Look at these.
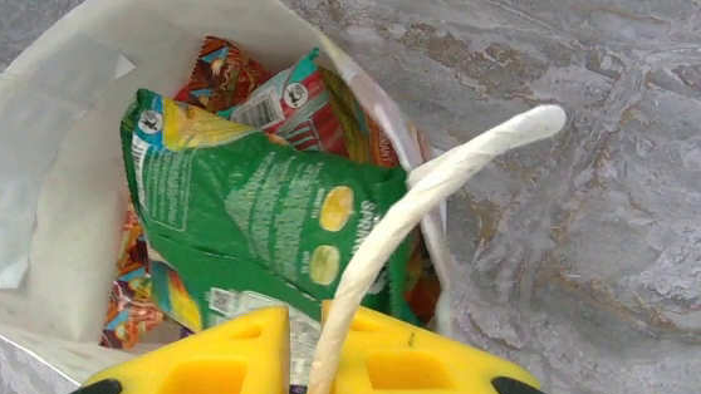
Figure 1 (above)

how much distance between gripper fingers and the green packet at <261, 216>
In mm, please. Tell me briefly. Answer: 105 mm, roughly.
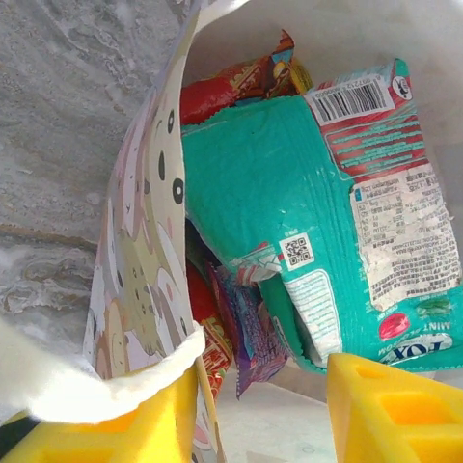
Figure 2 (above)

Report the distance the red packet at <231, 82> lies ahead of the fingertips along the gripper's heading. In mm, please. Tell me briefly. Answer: 124 mm ahead.
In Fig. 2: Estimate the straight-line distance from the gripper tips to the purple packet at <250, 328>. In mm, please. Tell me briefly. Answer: The fingertips are 100 mm from the purple packet at <250, 328>.
